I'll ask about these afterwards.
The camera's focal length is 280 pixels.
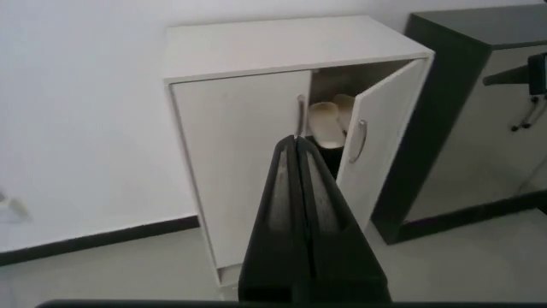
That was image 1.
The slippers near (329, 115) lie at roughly 76.8 cm from the camera.
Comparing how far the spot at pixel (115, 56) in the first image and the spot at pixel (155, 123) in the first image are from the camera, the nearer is the spot at pixel (115, 56) in the first image.
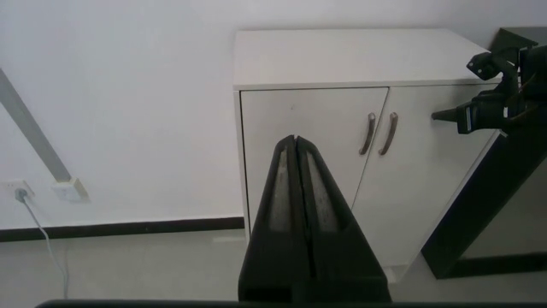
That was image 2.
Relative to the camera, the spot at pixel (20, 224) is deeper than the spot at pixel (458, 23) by 34.2 cm.
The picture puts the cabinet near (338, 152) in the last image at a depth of 57.7 cm.
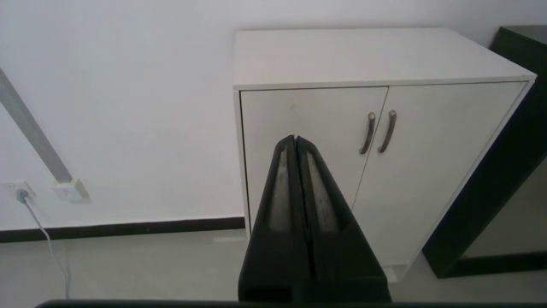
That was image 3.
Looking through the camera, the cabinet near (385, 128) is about 55.1 cm away.
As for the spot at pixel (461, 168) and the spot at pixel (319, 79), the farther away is the spot at pixel (461, 168).
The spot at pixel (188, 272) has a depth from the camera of 107.2 cm.
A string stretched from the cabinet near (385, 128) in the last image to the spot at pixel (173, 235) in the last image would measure 97.5 cm.
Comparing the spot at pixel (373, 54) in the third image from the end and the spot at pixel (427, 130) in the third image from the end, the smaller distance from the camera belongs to the spot at pixel (373, 54) in the third image from the end.
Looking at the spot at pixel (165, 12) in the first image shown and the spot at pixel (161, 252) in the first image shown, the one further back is the spot at pixel (161, 252) in the first image shown.
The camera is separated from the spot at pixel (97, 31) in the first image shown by 66.6 cm.
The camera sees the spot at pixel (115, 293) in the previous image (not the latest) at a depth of 101.7 cm.
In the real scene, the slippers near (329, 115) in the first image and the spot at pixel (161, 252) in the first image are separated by 85.9 cm, point to point.
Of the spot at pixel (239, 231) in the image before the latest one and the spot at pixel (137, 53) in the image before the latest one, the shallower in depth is the spot at pixel (137, 53) in the image before the latest one.
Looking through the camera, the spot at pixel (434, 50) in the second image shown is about 58.7 cm away.
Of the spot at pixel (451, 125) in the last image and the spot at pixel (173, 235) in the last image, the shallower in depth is the spot at pixel (451, 125) in the last image.
